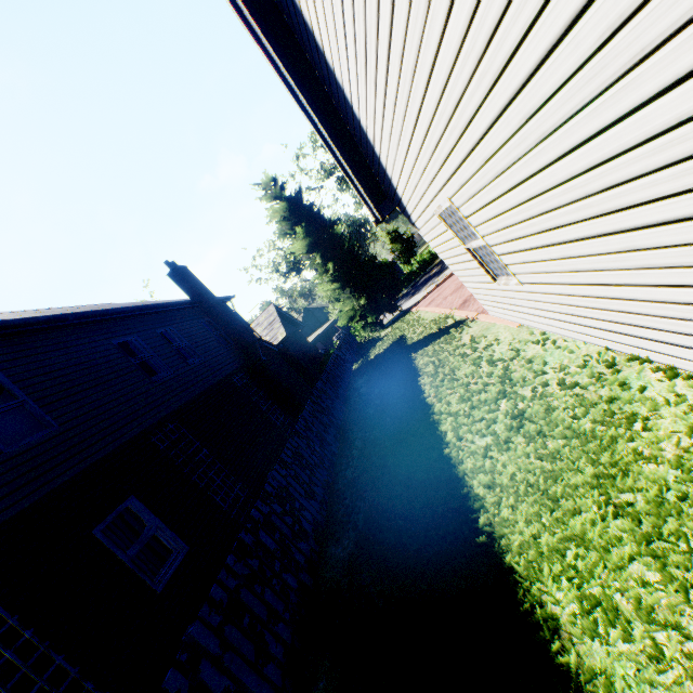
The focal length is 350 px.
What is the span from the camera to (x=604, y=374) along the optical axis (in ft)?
12.1

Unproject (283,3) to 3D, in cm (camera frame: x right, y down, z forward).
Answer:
(-79, -427, 431)

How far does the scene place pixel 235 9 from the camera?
14.2ft

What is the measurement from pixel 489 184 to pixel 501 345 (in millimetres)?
3422

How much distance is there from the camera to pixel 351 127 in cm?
586

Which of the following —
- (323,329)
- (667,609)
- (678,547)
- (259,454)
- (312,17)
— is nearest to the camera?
(667,609)

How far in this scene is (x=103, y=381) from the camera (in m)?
8.39

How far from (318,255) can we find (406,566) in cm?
2321

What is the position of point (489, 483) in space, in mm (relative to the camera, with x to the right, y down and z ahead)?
(1423, 1358, 3436)

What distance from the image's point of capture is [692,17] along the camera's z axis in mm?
1265

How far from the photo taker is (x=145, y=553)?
6.76m

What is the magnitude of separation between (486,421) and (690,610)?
8.39 feet

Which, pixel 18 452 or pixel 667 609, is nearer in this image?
pixel 667 609

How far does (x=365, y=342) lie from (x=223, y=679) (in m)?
20.1

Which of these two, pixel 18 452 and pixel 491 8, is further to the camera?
pixel 18 452

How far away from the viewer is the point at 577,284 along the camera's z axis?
3455 millimetres

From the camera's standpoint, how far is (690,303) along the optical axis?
236cm

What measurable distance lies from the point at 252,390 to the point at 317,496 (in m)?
8.31

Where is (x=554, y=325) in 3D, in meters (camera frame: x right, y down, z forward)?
(2.93, -0.30, 4.88)

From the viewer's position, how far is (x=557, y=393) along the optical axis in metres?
4.02

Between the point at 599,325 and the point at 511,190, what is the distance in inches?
71.2

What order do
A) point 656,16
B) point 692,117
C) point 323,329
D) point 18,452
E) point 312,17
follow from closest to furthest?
1. point 656,16
2. point 692,117
3. point 312,17
4. point 18,452
5. point 323,329

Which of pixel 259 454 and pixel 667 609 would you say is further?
pixel 259 454
